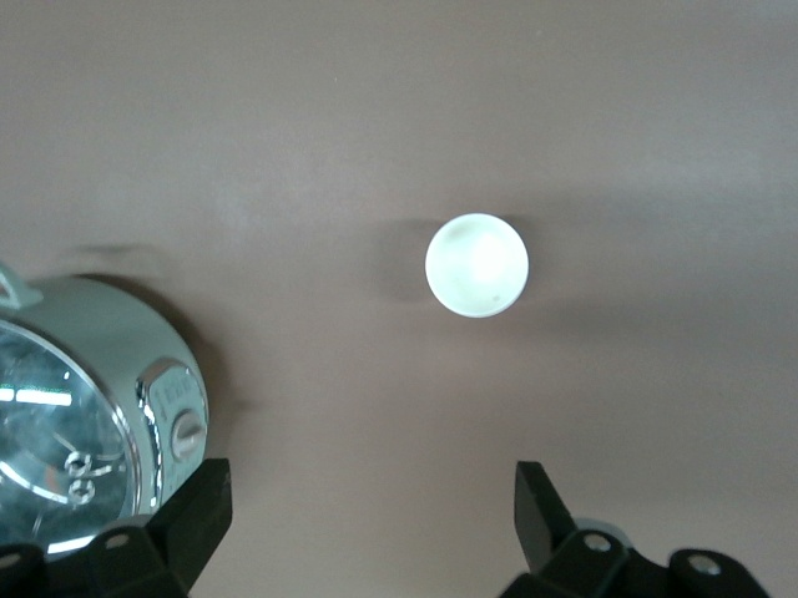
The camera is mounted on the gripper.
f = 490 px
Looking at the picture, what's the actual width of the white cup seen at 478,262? 0.077 m
